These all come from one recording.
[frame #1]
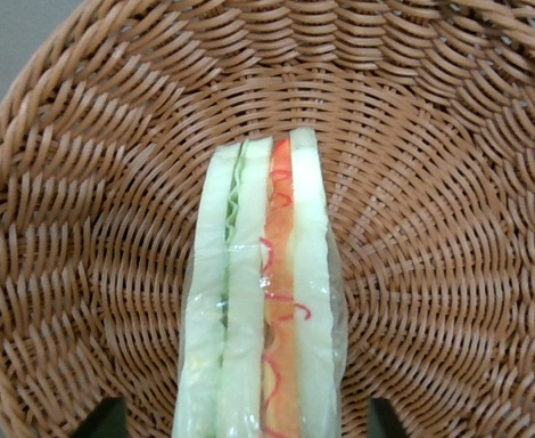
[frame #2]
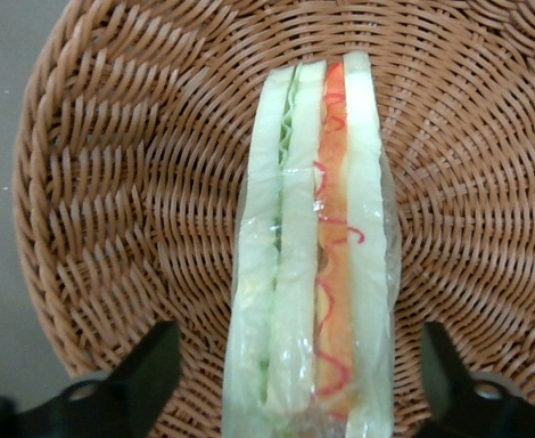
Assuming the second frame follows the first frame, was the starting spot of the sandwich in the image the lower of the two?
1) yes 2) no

1)

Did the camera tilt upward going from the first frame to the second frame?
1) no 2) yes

1)

